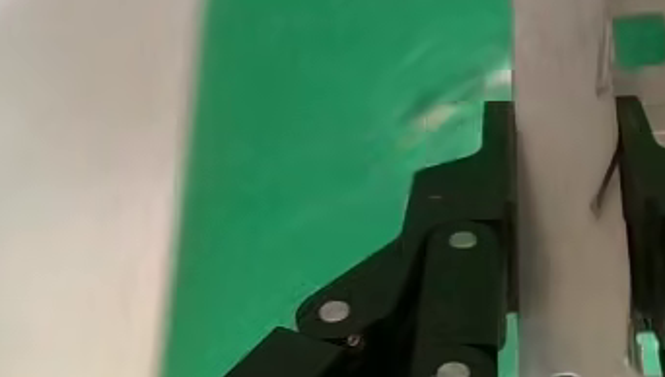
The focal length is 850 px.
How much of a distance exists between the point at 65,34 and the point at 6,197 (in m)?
0.066

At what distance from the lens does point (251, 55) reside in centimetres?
29.9

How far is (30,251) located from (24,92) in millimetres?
66

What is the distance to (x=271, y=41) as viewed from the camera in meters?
0.296

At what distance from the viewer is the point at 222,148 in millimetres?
299

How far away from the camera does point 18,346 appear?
33.4 centimetres

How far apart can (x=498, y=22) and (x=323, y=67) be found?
0.063 meters

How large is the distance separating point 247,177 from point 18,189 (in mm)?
109

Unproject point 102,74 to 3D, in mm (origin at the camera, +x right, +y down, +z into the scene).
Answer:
(-84, -44, 339)

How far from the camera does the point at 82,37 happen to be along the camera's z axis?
1.145ft

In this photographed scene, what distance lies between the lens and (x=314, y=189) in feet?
0.901

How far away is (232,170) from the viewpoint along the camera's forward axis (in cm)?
29.5

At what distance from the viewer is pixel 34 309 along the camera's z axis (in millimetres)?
333

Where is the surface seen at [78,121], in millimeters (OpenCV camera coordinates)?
(-93, -26, 341)

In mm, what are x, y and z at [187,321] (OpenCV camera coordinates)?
(-45, 42, 293)

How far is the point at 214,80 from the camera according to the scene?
306 millimetres
